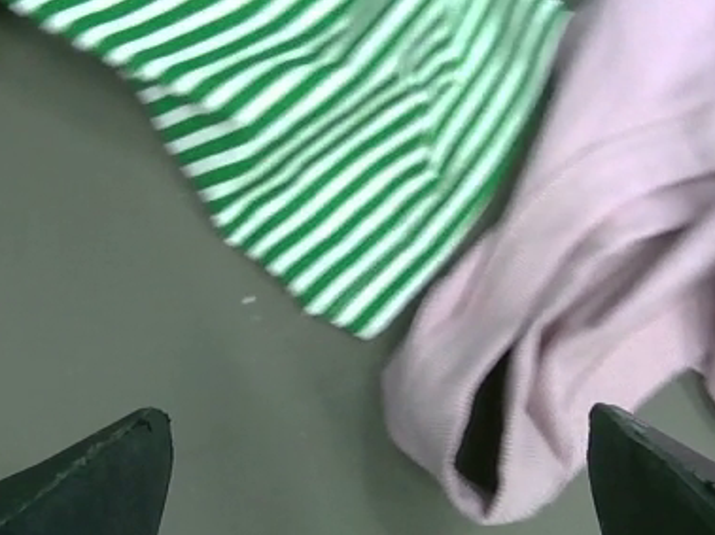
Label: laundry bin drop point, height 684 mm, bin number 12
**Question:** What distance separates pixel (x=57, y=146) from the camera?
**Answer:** 26 cm

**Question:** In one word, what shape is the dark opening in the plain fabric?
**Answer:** Narrow

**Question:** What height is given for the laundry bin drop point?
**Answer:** The height given is 684 mm.

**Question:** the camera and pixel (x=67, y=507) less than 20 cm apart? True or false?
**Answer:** true

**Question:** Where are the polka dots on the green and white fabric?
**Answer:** It has stripes, not polka dots.

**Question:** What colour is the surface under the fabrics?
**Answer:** The surface is a dark greyish green.

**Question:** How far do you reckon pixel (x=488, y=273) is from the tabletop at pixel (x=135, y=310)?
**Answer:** 12 cm

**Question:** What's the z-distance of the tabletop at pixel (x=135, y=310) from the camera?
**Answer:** 25 cm

